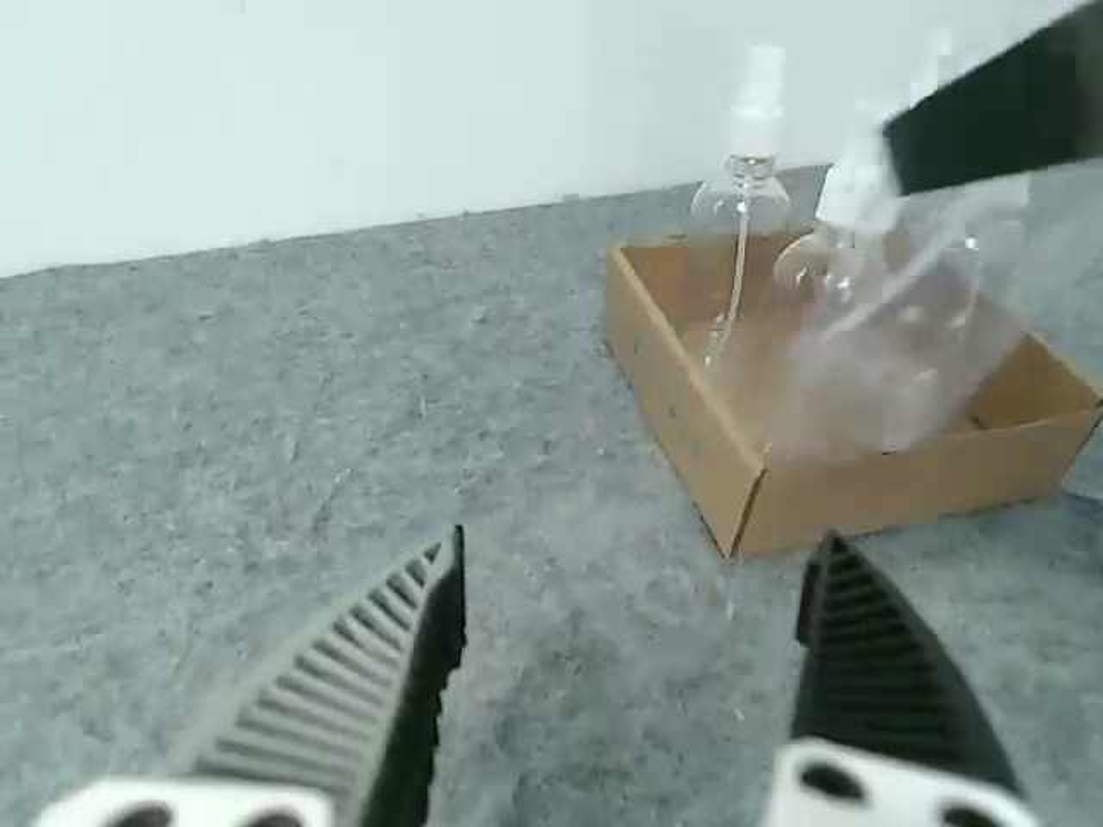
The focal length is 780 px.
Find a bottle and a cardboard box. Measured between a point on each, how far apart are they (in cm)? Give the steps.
Bottle: at (736, 205), depth ~ 30.0 cm
Cardboard box: at (1009, 448), depth ~ 26.0 cm
Gap across the image ~ 12.3 cm
Depth gap = 30.0 - 26.0 = 4.0 cm
Straight-line distance = sqrt(gap across the image**2 + depth gap**2) = sqrt(12.3**2 + 4.0**2) = 12.9 cm
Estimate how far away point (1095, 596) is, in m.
0.26
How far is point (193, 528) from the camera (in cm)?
27.5
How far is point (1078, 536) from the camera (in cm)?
27.6
